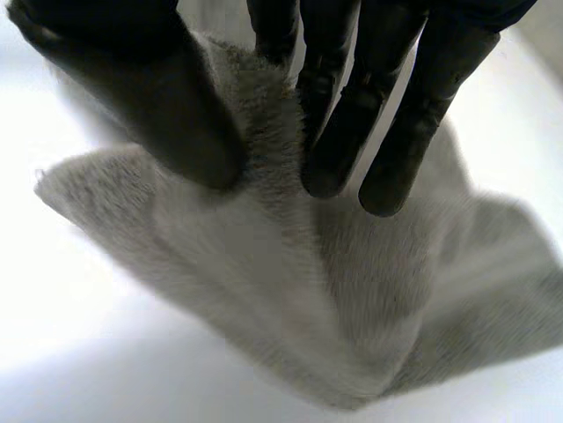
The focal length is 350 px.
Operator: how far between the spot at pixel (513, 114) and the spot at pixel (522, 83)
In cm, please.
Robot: roughly 9.9 cm
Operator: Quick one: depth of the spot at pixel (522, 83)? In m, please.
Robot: Its depth is about 0.522 m.
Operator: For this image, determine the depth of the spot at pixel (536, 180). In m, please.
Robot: 0.412 m or so.
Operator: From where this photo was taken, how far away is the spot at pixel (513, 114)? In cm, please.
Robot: It's 46.5 cm away.
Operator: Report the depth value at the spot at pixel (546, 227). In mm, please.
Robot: Close to 379 mm.
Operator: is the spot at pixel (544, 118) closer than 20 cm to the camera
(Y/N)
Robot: N.
